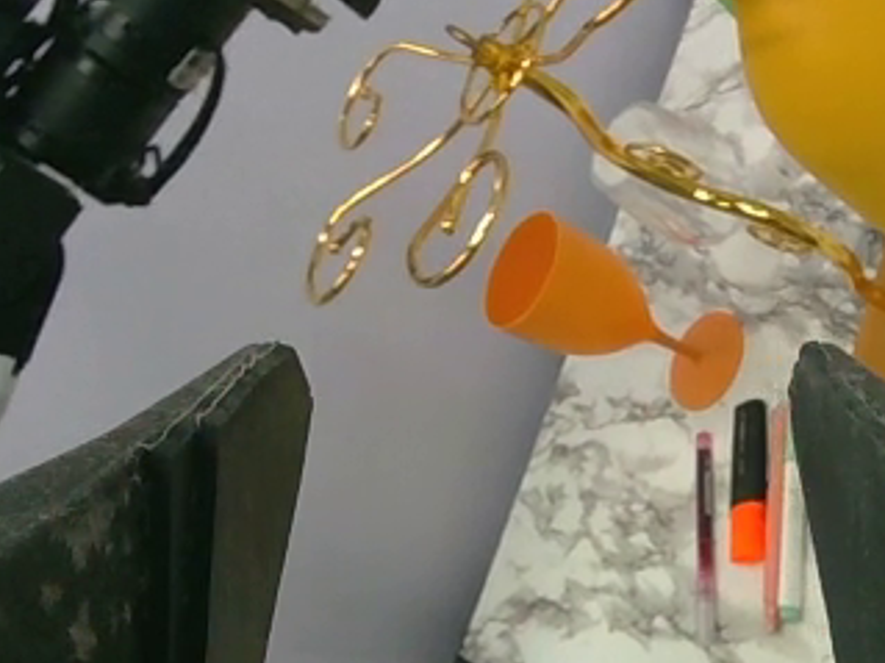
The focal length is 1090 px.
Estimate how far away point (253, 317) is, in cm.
84.5
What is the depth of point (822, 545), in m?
0.130
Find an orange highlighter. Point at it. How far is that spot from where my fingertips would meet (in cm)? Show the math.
Where the fingertips would meet: at (542, 373), depth ≈ 14.9 cm
Orange highlighter: at (753, 414), depth ≈ 70.5 cm
Forward = object depth - fingertip depth = 70.5 - 14.9 = 55.6 cm
Right of the fingertips ≈ 11.4 cm
Down from the fingertips ≈ 10.0 cm
Distance = √(forward² + right² + down²) = √(55.6² + 11.4² + 10.0²) = 57.6 cm
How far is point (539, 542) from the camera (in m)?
0.855
